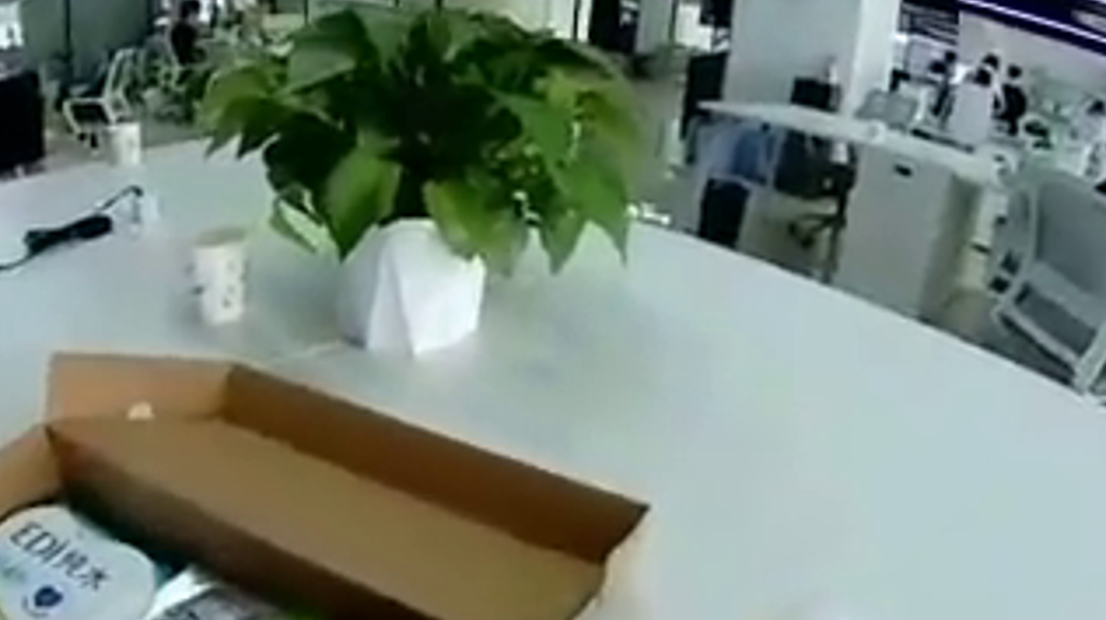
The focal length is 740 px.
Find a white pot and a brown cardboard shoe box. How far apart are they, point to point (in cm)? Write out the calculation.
White pot: pixel (411, 299), depth ~ 61.2 cm
Brown cardboard shoe box: pixel (379, 527), depth ~ 35.8 cm
Gap across the image ~ 14.0 cm
Depth gap = 61.2 - 35.8 = 25.4 cm
Distance = sqrt(gap across the image**2 + depth gap**2) = sqrt(14.0**2 + 25.4**2) = 29.0 cm
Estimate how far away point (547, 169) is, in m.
0.538
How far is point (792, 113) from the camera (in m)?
3.569
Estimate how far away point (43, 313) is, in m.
0.680
